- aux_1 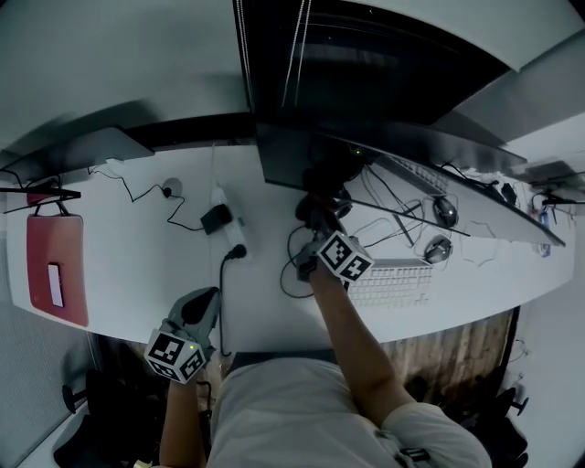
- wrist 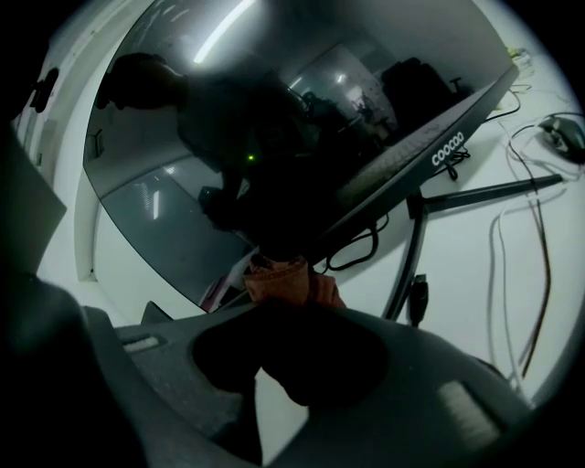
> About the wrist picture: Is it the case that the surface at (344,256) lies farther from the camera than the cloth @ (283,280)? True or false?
True
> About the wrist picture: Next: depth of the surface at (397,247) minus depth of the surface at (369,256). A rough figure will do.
-0.03 m
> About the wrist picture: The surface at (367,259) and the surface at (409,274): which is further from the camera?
The surface at (367,259)
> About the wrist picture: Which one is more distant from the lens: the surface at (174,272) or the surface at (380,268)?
The surface at (380,268)
